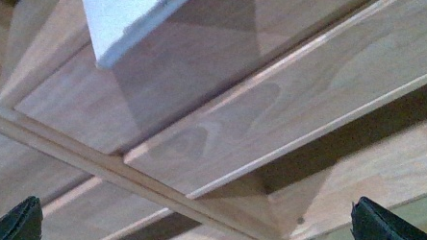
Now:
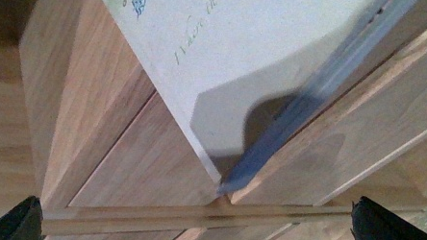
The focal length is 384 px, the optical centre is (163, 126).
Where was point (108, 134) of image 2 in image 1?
[56, 60]
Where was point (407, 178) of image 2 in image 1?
[275, 221]
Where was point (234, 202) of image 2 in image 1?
[126, 162]
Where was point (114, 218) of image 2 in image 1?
[40, 133]
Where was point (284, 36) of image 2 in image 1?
[139, 8]
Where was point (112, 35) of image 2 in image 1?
[78, 7]
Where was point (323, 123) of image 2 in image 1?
[193, 115]
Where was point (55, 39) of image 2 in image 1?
[42, 6]
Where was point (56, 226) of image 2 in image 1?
out of view
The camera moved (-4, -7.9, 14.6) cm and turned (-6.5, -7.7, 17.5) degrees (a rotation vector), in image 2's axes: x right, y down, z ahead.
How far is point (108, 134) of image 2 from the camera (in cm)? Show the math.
Match in image 1: (56, 60)
Lens distortion: small
Corrected for the turn = (56, 60) rotated by (6.5, 7.7, -17.5) degrees = (86, 45)
Shift in y = 45 − 134 = -89 px
Pixels from centre = 45 − 126 = -81 px
Depth = (focal length × move down − pixels from centre × move ahead) ÷ shift = (384 × (-7.9) − (-81) × 14.6) ÷ (-89) = (-3033.6 − (-1182.6)) ÷ (-89) = -1851 ÷ (-89) = 20.8 cm
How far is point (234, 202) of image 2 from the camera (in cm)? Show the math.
Match in image 1: (126, 162)
Lens distortion: small
Corrected for the turn = (126, 162) rotated by (6.5, 7.7, -17.5) degrees = (183, 120)
Shift in y = 120 − 202 = -82 px
Pixels from centre = 120 − 126 = -6 px
Depth = (focal length × move down − pixels from centre × move ahead) ÷ shift = (384 × (-7.9) − (-6) × 14.6) ÷ (-82) = (-3033.6 − (-87.6)) ÷ (-82) = -2946 ÷ (-82) = 35.9 cm
